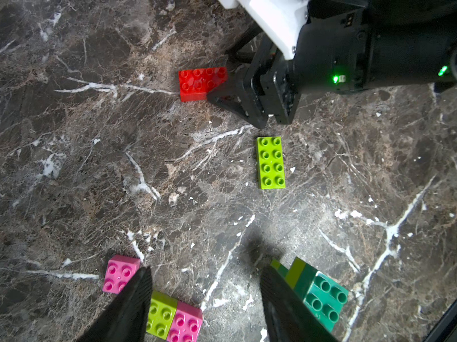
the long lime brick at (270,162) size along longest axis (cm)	6.4
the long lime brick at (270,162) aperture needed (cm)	3.5
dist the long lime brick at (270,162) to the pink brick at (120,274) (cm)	21.8
